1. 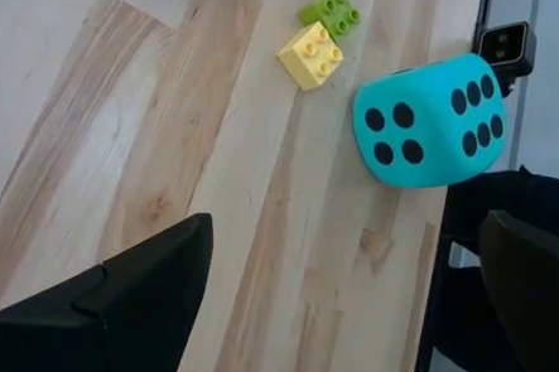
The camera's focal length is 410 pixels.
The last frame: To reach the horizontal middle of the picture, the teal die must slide left.
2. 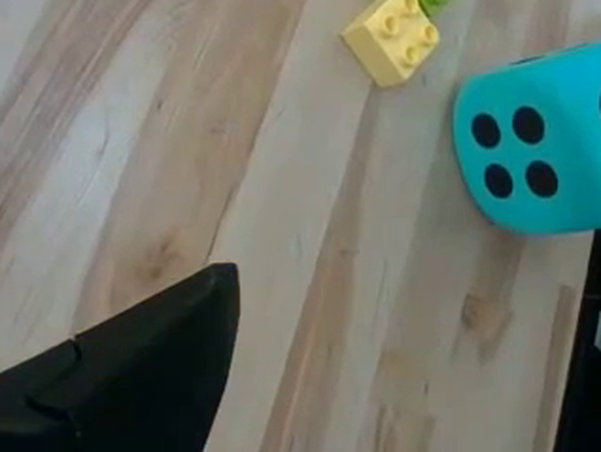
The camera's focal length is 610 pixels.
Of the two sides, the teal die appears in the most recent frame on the right.
